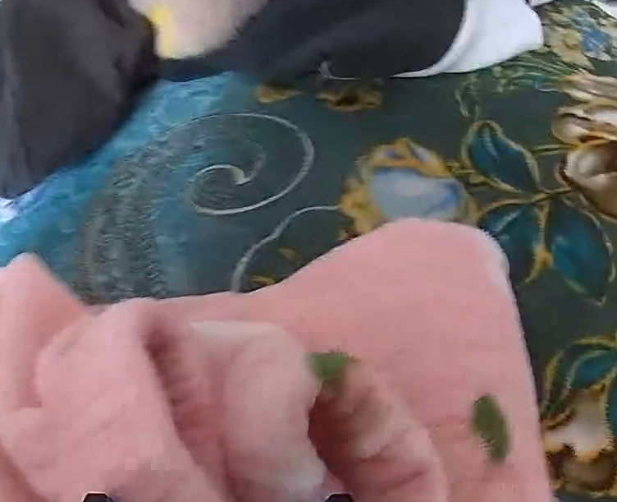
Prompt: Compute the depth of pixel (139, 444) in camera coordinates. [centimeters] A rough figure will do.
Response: 10 cm.

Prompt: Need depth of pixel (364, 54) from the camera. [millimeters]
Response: The camera is 272 mm from pixel (364, 54).

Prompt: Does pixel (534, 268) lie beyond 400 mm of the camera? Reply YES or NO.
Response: NO

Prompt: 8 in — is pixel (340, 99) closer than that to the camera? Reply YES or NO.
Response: NO

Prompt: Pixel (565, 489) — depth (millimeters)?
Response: 154 mm or so.

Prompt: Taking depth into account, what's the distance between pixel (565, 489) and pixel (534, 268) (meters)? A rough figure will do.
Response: My estimate is 0.10 m.

